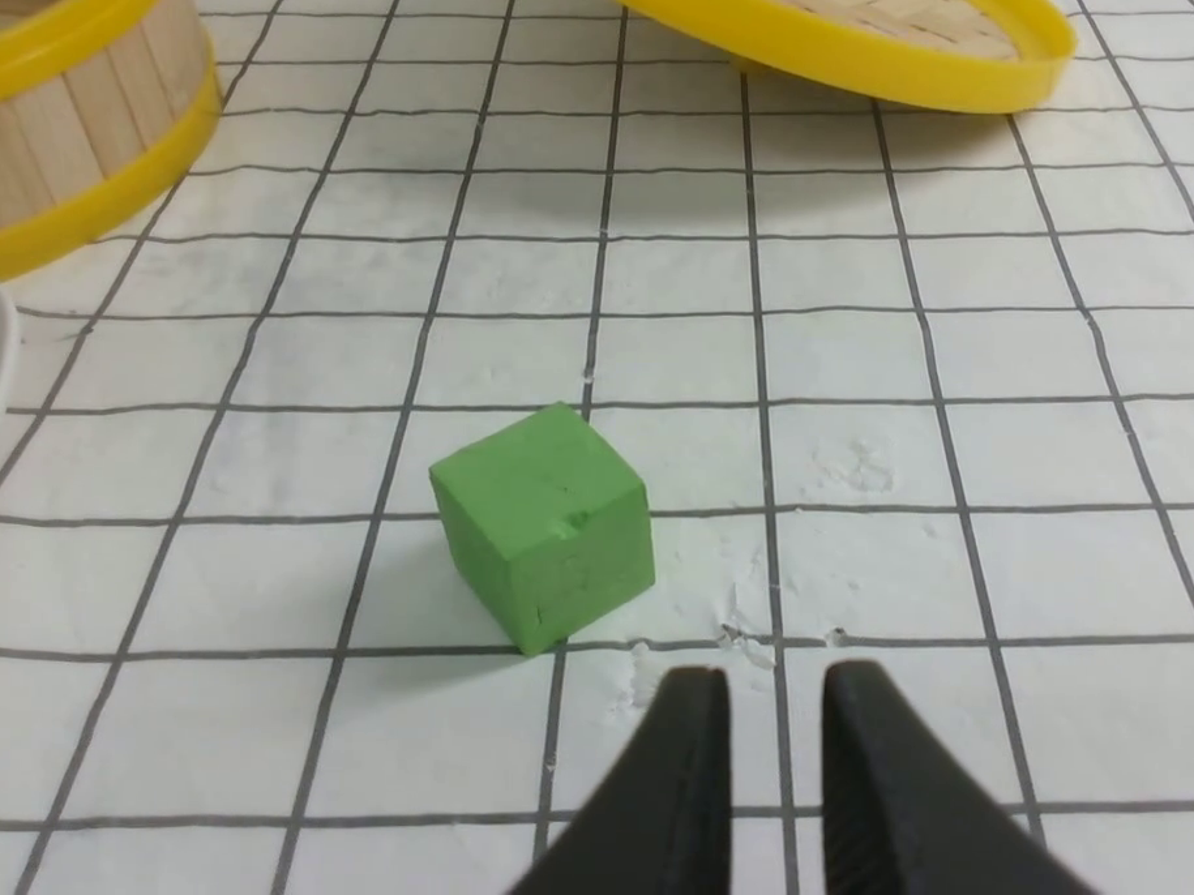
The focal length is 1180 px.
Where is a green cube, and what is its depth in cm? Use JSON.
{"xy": [539, 492], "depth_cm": 24.7}
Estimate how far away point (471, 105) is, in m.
0.442
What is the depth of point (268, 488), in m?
0.297
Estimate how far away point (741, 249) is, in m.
0.374
